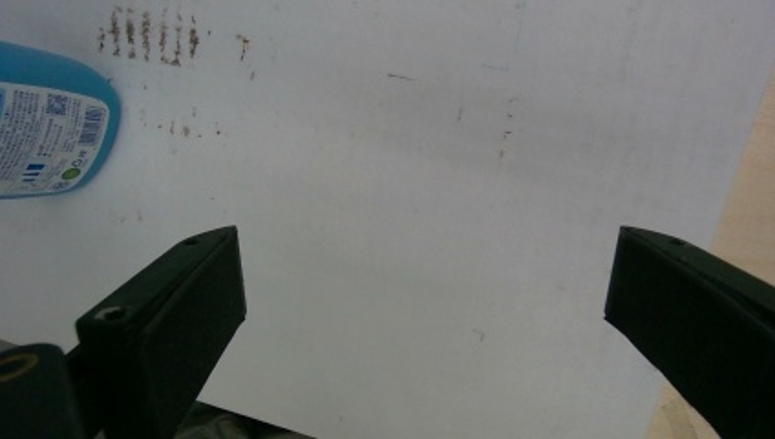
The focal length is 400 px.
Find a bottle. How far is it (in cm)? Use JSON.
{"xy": [61, 108], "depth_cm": 21.8}
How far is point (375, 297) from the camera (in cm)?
24.3
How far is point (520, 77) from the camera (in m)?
0.210
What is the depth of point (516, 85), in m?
0.211
